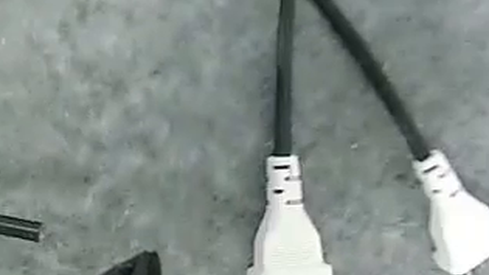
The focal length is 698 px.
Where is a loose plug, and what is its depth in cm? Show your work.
Pixel: (289, 243)
Edges: (252, 253), (318, 234)
Size in pixels = √((318 − 252)² + (253 − 234)²) = 69 px
Physical size ≈ 2.1 cm
Distance from the camera = focal length × physical size ÷ size in pixels = 698 × 2.1 ÷ 69 = 21.2 cm
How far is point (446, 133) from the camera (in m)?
0.23
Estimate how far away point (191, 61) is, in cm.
20.5
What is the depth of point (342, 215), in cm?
22.4
